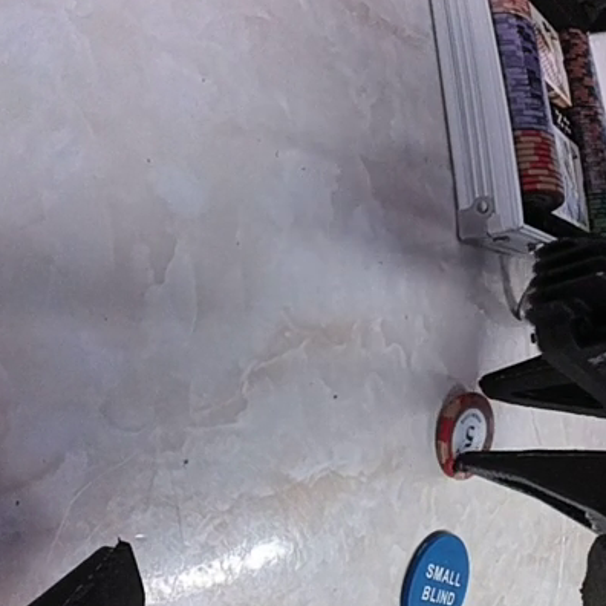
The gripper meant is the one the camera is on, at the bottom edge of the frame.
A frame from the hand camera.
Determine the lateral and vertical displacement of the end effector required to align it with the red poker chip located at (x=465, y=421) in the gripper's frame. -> 5.0 centimeters right; 6.0 centimeters down
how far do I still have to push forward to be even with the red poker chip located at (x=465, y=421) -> 12.7 centimeters
